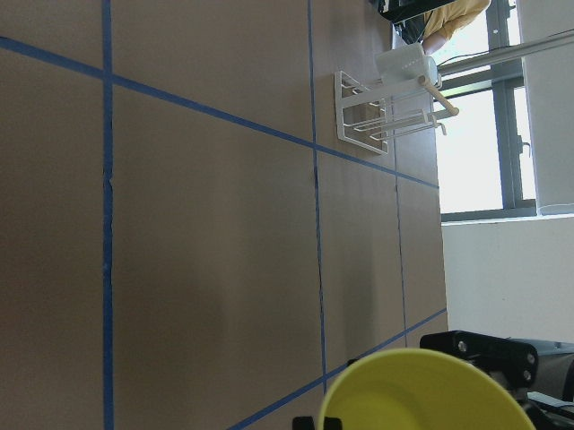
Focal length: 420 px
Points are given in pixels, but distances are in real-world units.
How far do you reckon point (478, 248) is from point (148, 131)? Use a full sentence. The straight-line distance between point (478, 248) and point (148, 131) is 2.385 m.
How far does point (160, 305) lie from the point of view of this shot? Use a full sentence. The range from the camera to point (160, 305) is 0.440 m.
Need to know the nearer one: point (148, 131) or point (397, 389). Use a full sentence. Of point (148, 131) and point (397, 389), the shallower in depth is point (397, 389).
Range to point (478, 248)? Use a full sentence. Looking through the camera, point (478, 248) is about 2.444 m away.
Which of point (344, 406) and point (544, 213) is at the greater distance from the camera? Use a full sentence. Seen from the camera, of point (344, 406) and point (544, 213) the further one is point (544, 213).
